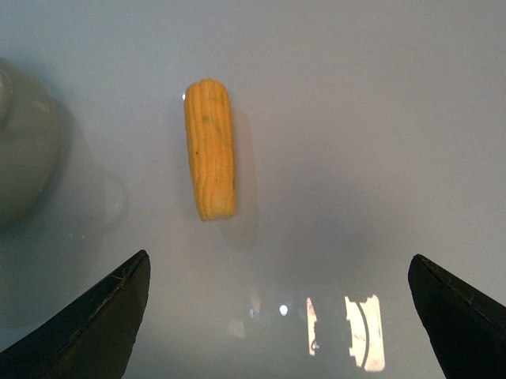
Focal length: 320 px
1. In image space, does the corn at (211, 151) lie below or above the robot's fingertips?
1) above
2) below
1)
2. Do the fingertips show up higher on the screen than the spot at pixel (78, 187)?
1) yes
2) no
2)
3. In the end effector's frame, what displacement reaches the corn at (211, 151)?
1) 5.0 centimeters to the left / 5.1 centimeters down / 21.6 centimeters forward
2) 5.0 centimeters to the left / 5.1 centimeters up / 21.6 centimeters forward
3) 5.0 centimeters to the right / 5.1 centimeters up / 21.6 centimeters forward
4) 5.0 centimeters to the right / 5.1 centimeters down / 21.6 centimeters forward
1)
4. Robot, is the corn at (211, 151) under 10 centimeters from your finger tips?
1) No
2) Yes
1)
